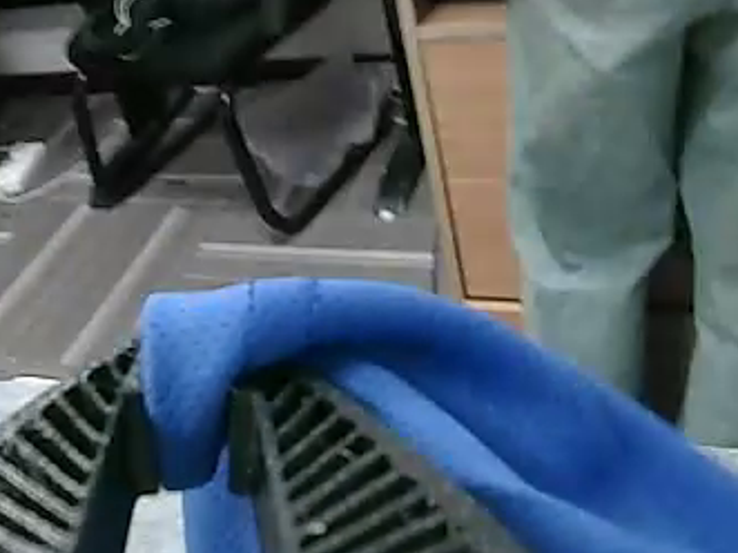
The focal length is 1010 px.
The front-to-back separation from the spot at (x=384, y=540) back to the spot at (x=462, y=152) is 998 mm.
Between the spot at (x=333, y=108) and the spot at (x=522, y=206), the object deeper in the scene is the spot at (x=333, y=108).
The range from the camera to the spot at (x=148, y=262) is 1787 mm.
The range from the camera to the spot at (x=424, y=476) is 102 mm.
Along the camera's viewing axis, the spot at (x=293, y=469) is 107 mm out.
The spot at (x=293, y=469) and the spot at (x=384, y=540) are 16 mm apart.
